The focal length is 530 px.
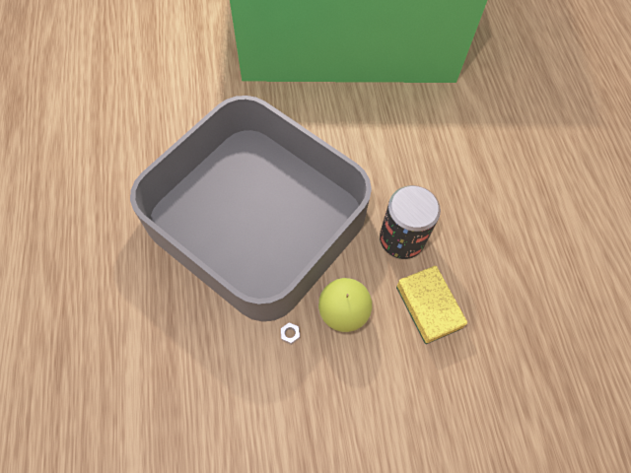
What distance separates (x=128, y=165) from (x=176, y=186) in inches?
3.84

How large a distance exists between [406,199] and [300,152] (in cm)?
22.3

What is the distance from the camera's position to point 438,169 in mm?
905

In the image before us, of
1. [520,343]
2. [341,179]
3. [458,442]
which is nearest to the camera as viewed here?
[458,442]

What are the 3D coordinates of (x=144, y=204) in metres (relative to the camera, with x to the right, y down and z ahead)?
(-0.265, -0.050, 0.820)

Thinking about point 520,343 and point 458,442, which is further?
point 520,343

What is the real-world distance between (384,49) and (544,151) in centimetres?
33.3

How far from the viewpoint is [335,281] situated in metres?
0.753

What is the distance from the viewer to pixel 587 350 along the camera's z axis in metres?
0.777

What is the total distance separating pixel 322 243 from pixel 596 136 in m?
0.536

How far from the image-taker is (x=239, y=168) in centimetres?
89.5

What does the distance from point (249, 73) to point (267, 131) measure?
0.132m

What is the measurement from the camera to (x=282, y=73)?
3.155ft

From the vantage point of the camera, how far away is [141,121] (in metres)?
0.936

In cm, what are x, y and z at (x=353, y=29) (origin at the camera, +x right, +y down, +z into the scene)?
(6.2, -34.2, 86.9)

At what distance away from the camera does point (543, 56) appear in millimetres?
1020

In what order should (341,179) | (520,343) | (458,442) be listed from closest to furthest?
(458,442) → (520,343) → (341,179)

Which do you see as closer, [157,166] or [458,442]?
[458,442]

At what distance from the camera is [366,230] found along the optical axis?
0.854m

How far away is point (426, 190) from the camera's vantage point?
0.760 meters

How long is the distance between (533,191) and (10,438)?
0.871m

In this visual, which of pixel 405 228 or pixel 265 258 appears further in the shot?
pixel 265 258

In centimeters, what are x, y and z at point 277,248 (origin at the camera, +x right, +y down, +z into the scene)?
(-6.0, 1.9, 83.3)
